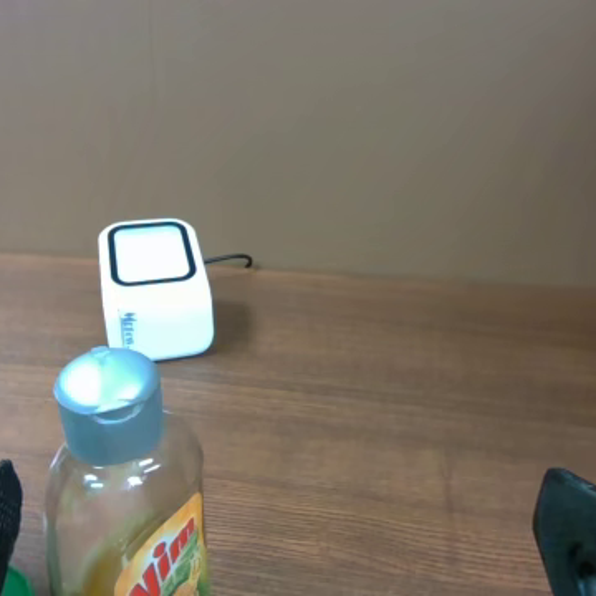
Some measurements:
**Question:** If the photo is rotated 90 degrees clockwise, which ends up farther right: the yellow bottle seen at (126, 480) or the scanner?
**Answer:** The scanner

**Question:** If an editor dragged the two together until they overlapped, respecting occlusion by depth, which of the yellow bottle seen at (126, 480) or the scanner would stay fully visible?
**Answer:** The yellow bottle

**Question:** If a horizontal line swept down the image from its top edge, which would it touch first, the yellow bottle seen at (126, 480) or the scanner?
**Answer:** The scanner

